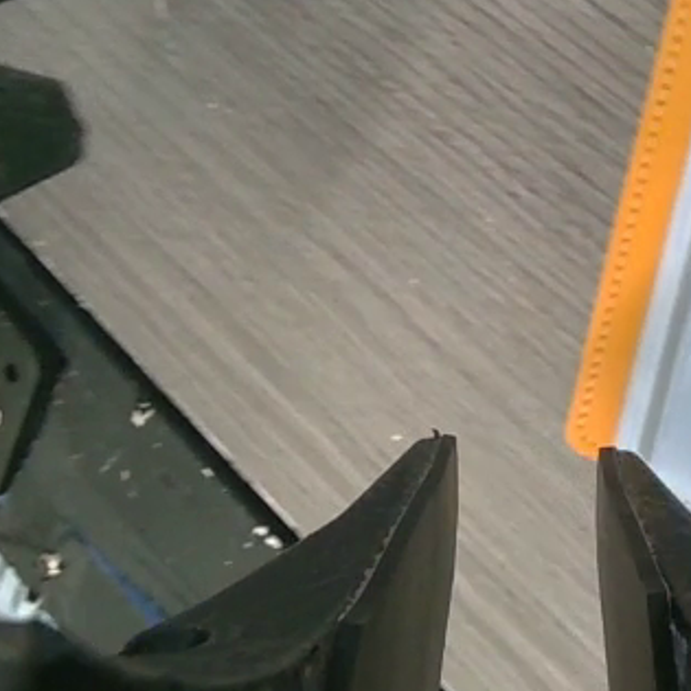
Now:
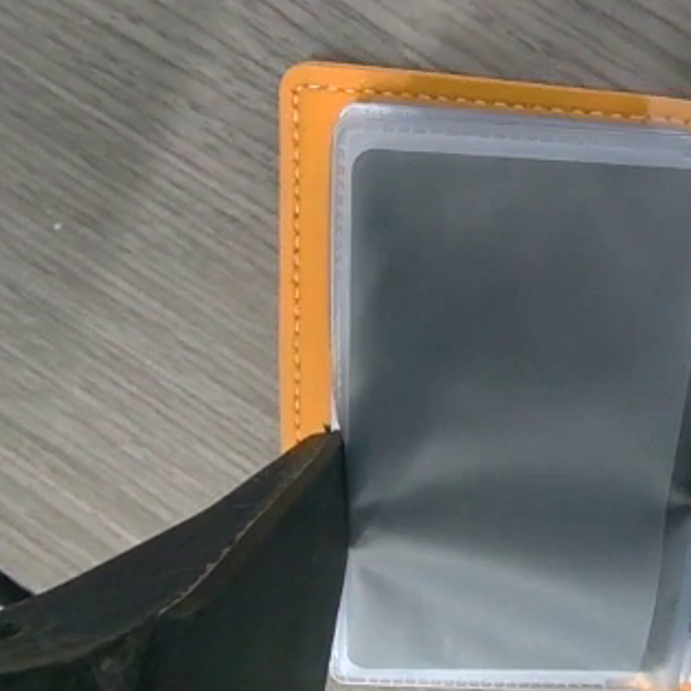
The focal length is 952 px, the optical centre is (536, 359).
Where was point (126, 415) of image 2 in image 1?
[242, 255]
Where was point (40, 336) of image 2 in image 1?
[194, 191]
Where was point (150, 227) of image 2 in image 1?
[270, 108]
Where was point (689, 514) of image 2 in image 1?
moved
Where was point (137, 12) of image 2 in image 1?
out of view
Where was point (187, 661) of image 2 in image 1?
on the gripper
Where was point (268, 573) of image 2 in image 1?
on the gripper
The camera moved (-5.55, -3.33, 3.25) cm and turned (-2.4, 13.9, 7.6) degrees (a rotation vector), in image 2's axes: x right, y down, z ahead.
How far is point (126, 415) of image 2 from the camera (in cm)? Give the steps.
Same point in image 1: (242, 255)
Lens distortion: small
Corrected for the turn = (242, 255) rotated by (2.4, -13.9, -7.6) degrees = (-55, 261)
Parallax in x = -55 - 126 = -181 px
Pixels from centre = -55 - 536 = -591 px
Depth = (focal length · move right - pixels from centre · move ahead) / parallax = (952 · (-5.55) - (-591) · 3.25) / (-181) = (-5283.6 - (-1920.75)) / (-181) = -3362.85 / (-181) = 18.6 cm
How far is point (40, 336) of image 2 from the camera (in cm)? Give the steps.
Same point in image 1: (194, 191)
Lens distortion: small
Corrected for the turn = (194, 191) rotated by (2.4, -13.9, -7.6) degrees = (-128, 194)
Parallax in x = -128 - 40 = -168 px
Pixels from centre = -128 - 536 = -664 px
Depth = (focal length · move right - pixels from centre · move ahead) / parallax = (952 · (-5.55) - (-664) · 3.25) / (-168) = (-5283.6 - (-2158)) / (-168) = -3125.6 / (-168) = 18.6 cm
